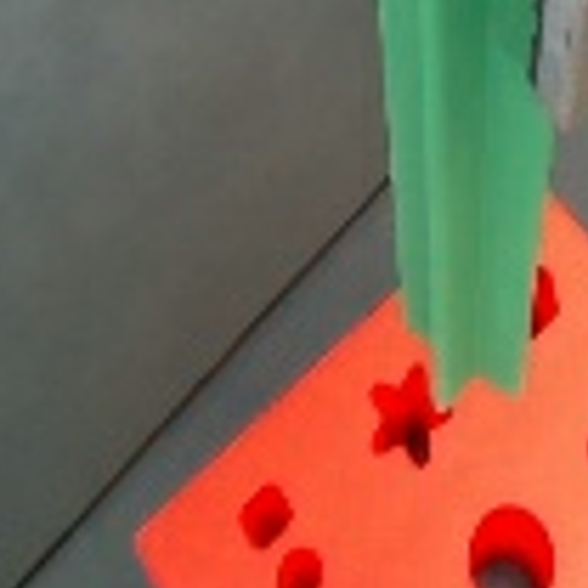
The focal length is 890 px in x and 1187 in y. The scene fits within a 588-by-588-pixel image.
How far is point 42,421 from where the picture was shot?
1.458ft

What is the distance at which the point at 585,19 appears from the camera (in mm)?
116

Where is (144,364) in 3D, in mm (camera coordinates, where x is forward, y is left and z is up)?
(462, 72, -25)

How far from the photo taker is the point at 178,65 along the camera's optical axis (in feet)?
1.49

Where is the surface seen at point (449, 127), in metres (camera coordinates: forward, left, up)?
(0.157, -0.028, 0.023)

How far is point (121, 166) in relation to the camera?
0.45m

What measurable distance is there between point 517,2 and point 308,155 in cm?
35.3

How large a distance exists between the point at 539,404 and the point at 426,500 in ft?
0.20

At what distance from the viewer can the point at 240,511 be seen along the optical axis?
39.7 cm

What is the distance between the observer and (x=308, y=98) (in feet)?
1.59

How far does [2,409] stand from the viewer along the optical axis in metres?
0.44

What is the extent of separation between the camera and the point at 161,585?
15.31 inches

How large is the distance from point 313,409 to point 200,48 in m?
0.15

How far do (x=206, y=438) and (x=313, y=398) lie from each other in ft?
0.26

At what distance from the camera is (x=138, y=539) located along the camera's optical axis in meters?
0.40

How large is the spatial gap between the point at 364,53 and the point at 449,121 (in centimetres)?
35.0

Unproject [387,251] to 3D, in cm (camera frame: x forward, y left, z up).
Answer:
(49.8, -5.3, 1.8)

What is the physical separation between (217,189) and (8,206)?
0.327 feet
